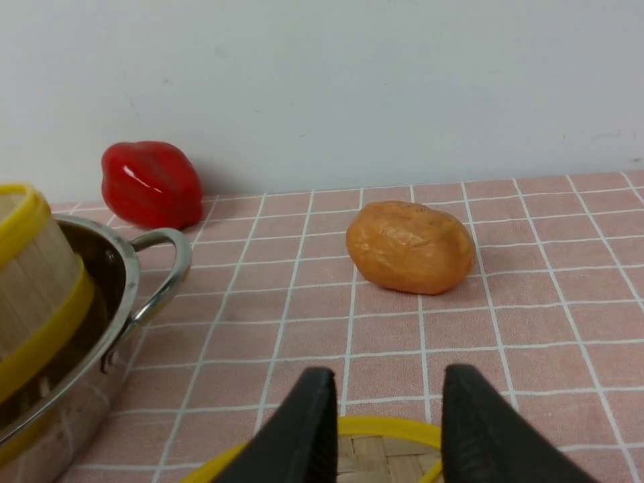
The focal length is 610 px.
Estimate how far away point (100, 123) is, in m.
0.544
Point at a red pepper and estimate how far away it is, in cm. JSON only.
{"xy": [149, 185], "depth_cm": 48.6}
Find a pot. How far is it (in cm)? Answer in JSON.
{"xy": [27, 443], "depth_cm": 25.2}
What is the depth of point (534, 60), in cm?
47.6
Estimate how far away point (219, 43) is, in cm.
48.9
